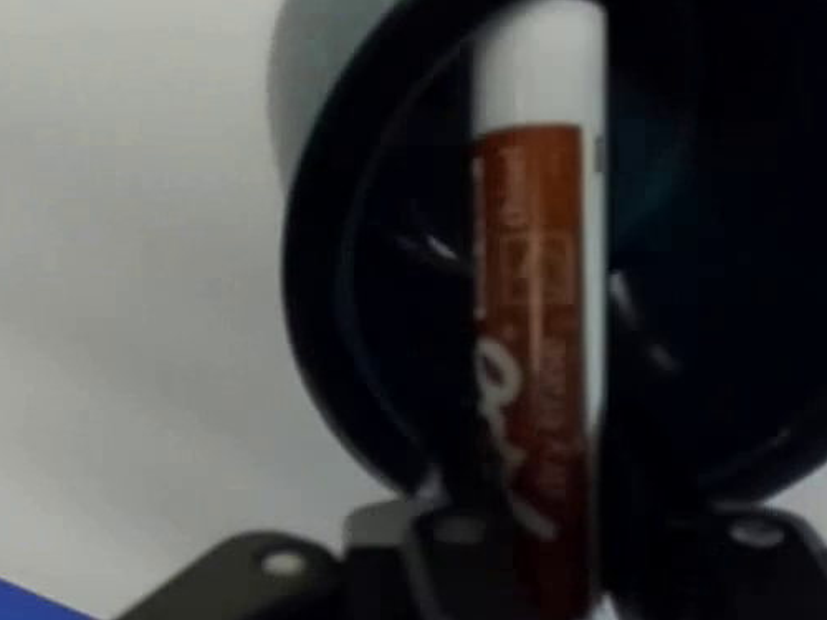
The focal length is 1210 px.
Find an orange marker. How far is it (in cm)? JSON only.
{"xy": [540, 255], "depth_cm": 15.2}
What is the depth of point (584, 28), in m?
0.148
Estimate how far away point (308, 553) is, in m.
0.123
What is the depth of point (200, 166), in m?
0.253
